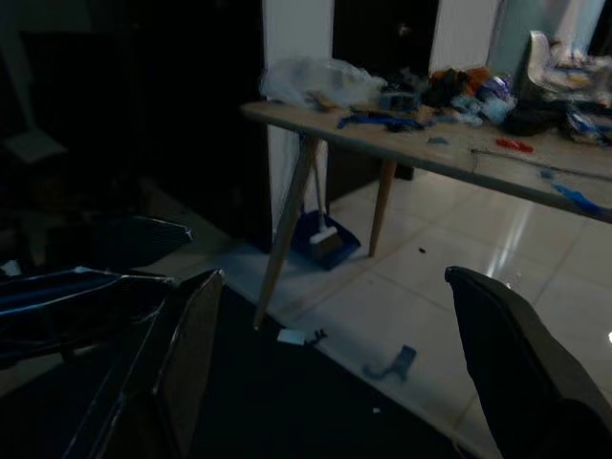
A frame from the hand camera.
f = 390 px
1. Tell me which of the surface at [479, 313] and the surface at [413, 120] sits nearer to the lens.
surface at [479, 313]
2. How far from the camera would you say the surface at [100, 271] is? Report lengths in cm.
13.5
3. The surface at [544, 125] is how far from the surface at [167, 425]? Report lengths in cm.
85.0
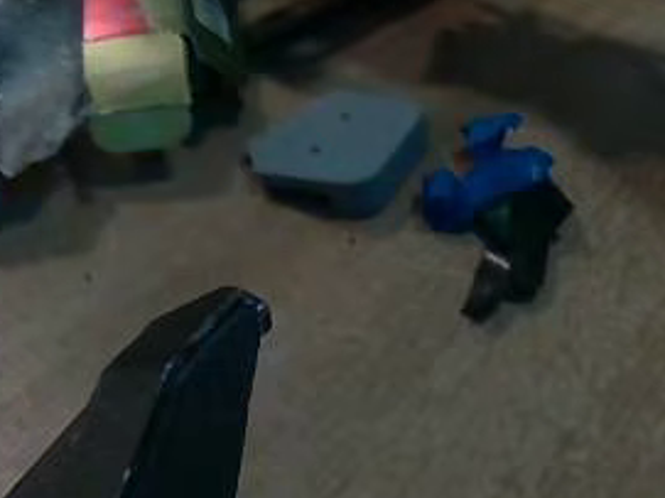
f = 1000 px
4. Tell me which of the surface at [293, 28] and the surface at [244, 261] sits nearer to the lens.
surface at [244, 261]
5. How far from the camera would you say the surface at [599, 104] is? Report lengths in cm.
33.4
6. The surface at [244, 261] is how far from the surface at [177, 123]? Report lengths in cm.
5.3
